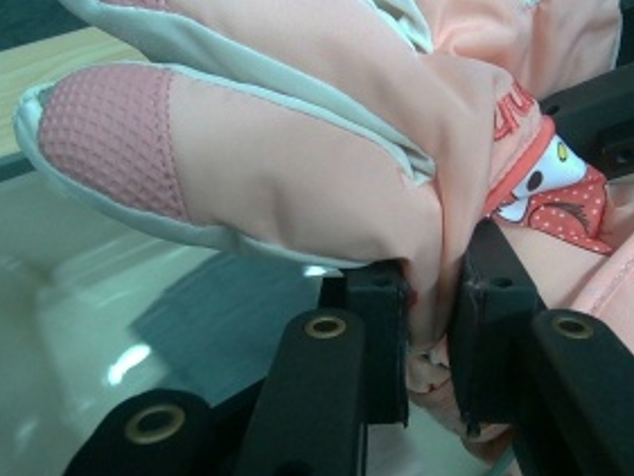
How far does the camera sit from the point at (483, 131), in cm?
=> 7.4 cm
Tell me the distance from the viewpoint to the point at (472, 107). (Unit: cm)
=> 7.3 cm
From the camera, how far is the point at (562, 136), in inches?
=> 4.0 in
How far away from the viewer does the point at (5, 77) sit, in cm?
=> 36.6 cm
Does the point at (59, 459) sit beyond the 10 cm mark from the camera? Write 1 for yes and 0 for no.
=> 1
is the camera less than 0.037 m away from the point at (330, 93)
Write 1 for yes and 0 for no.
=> 0
